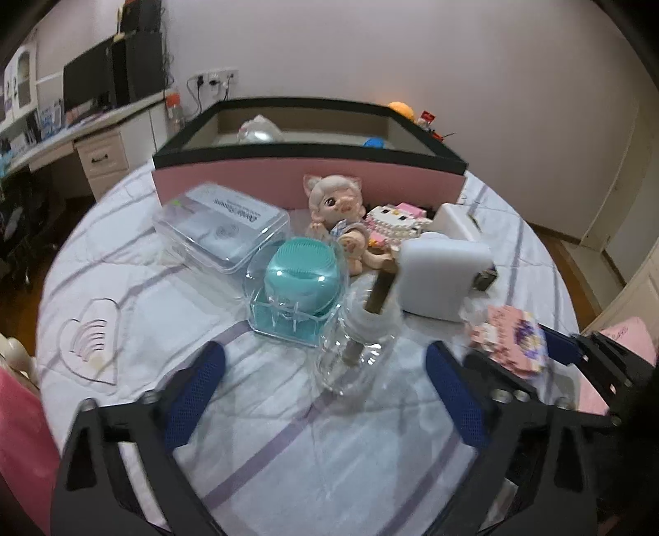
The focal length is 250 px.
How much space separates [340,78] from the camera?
1.010 metres

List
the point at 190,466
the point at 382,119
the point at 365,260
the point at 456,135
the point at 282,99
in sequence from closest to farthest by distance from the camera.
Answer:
the point at 190,466
the point at 365,260
the point at 282,99
the point at 382,119
the point at 456,135

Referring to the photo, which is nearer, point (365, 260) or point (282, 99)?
point (365, 260)

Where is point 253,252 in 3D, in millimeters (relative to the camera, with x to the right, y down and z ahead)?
(-39, -10, 138)

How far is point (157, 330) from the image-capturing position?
121 mm

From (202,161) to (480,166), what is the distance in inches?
68.50

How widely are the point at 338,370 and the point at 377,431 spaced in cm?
3.7

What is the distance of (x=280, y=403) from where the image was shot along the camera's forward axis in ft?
0.350

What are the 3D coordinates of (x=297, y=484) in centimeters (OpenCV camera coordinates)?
(-1.1, 9.1, 8.0)

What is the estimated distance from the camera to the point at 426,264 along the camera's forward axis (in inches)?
5.06

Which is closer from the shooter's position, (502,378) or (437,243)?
(502,378)

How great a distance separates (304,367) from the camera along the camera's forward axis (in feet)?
0.396

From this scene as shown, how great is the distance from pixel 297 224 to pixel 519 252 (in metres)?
0.229

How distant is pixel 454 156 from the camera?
8.40 inches

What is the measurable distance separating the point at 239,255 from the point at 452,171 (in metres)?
0.198

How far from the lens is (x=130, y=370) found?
0.101 m

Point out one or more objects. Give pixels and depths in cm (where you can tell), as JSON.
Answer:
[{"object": "brown wick stick", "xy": [381, 294], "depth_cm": 8.4}, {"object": "clear bottle", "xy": [354, 350]}, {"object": "large open box", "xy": [308, 168], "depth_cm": 18.7}, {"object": "doll", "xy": [334, 210], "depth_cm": 17.3}, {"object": "teal dome", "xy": [303, 271], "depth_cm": 13.5}, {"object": "clear lidded box", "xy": [223, 224]}]

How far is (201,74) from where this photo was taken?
90.6cm
